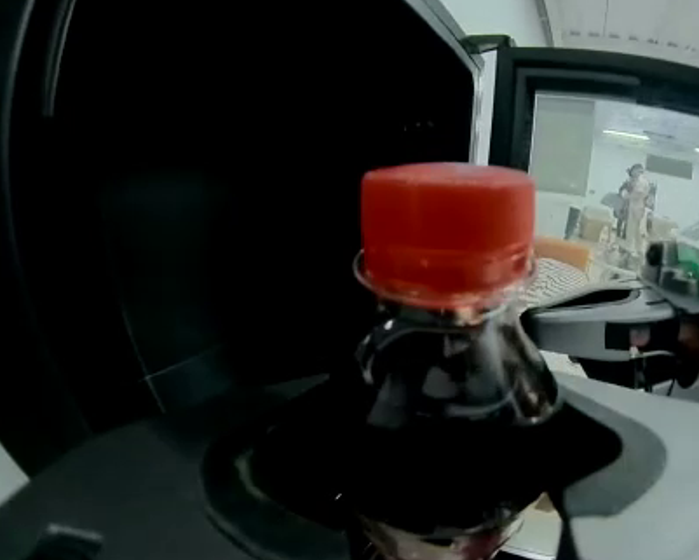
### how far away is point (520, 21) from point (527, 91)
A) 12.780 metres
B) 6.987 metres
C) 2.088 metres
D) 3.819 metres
C) 2.088 metres

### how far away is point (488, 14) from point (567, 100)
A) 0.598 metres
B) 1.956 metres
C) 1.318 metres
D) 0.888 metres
C) 1.318 metres

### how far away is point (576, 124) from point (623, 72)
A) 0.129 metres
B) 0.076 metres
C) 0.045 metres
B) 0.076 metres

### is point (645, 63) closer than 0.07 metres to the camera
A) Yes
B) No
B) No

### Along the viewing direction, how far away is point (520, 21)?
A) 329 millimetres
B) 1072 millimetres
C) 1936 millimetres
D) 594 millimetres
B) 1072 millimetres

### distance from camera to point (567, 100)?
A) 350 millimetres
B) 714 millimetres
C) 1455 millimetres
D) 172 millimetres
D) 172 millimetres

